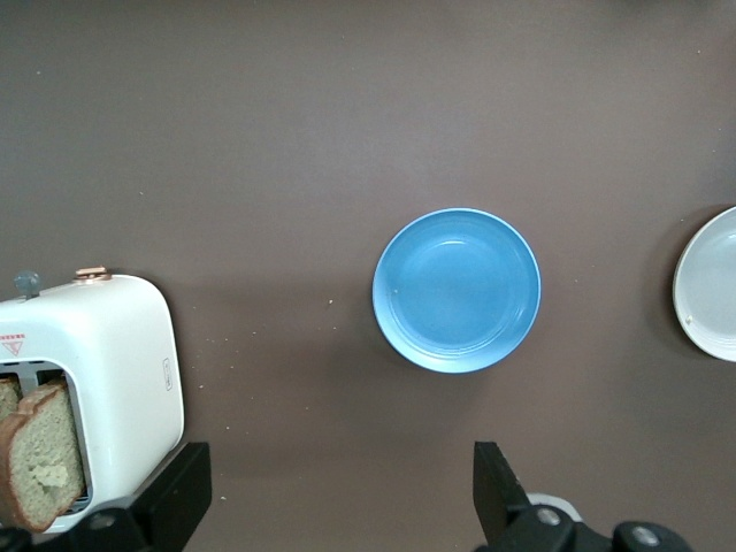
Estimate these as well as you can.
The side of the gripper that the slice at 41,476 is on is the left.
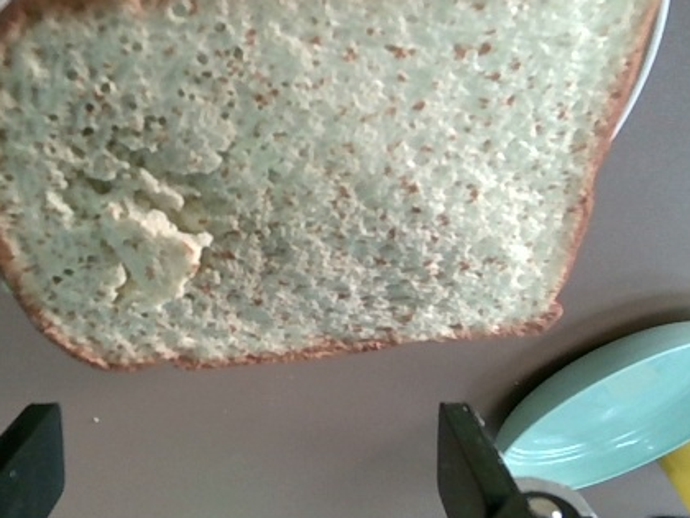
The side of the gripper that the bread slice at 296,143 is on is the right.
